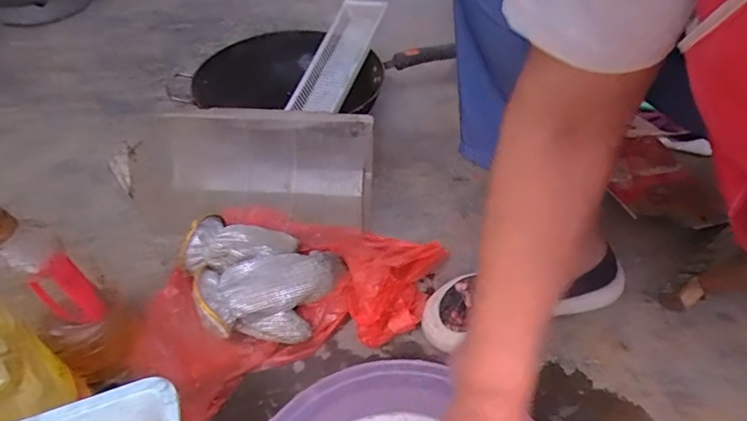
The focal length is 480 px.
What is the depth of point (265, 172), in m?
0.67
